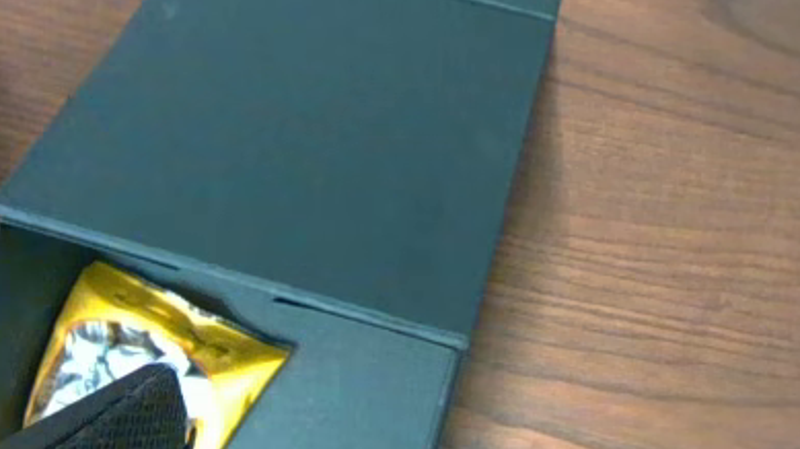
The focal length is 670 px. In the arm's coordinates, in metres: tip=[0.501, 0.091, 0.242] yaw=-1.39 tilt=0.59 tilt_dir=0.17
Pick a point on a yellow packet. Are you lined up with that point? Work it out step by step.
Yellow packet: at (126, 328)
Going straight down, the gripper lands at: (495, 316)
Error right in the picture ≈ -0.175 m
Error up in the picture ≈ -0.007 m
Picture right, in the arm's axes = (cos(yaw), sin(yaw)) = (cos(-1.39), sin(-1.39)) = (0.180, -0.984)
Picture up, in the arm's axes = (-sin(yaw), cos(yaw)) = (0.984, 0.180)
Move = error right × picture right + error up × picture up = -0.175 × (0.180, -0.984) + (-0.007) × (0.984, 0.180) = (-0.038, 0.171) m
Target = tip + move = (0.501, 0.091) + (-0.038, 0.171) = (0.463, 0.262) m
Length of the move = √((-0.038)² + 0.171²) = 0.175 m
Lined up (within 0.02 m)? 0.175 ≥ 0.02, so no
